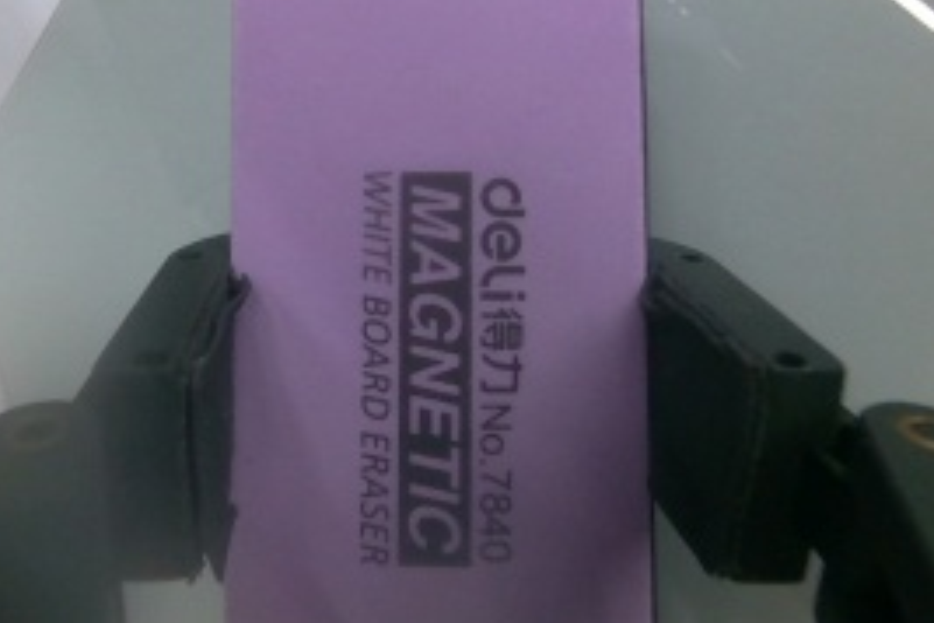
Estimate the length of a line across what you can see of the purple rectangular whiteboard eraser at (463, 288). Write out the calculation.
Physical size ≈ 4.5 cm
Edge pixels: (253, 288), (638, 288)
Size in pixels = 638 - 253 = 385 px
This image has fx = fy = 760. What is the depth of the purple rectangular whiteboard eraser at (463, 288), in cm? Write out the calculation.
Distance from the camera = focal length · physical size / size in pixels = 760 · 4.5 / 385 = 8.9 cm
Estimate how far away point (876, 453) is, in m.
0.06
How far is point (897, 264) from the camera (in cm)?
10.0
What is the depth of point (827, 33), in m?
0.11
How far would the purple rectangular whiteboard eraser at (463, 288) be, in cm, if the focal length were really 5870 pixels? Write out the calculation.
Distance from the camera = focal length · physical size / size in pixels = 5870 · 4.5 / 385 = 68.6 cm
